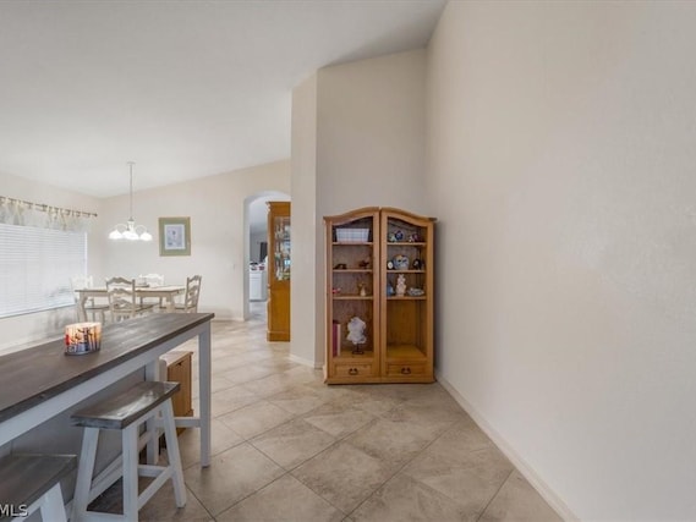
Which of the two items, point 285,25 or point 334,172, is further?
point 334,172

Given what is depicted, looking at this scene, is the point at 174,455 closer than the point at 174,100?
Yes

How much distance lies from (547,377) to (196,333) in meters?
1.80

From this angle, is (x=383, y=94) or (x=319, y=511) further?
(x=383, y=94)

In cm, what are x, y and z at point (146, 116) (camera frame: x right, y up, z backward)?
(-216, 154, -355)

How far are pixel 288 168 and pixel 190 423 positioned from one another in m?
4.85

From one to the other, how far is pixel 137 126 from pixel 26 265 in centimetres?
280

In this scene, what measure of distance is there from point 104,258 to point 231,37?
17.3 ft

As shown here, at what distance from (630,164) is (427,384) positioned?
2.38 meters

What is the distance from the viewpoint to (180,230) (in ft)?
20.3

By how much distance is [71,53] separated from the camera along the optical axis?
2412 millimetres

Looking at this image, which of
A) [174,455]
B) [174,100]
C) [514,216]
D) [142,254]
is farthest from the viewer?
[142,254]

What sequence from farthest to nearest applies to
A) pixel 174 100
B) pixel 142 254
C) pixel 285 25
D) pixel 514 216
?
1. pixel 142 254
2. pixel 174 100
3. pixel 285 25
4. pixel 514 216

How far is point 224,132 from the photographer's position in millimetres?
4381

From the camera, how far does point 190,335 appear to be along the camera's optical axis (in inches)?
69.0

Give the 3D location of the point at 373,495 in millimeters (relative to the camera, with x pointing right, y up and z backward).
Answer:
(119, -1132, -1651)

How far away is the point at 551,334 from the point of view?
5.49 ft

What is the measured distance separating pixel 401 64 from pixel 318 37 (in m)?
1.02

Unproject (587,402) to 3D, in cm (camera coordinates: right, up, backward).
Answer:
(98, -58, -145)

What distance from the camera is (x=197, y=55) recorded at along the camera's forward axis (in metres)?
2.79

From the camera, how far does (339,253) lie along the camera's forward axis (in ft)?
11.4

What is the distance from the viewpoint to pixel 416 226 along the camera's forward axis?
3.33m

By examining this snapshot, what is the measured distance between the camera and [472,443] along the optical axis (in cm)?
214
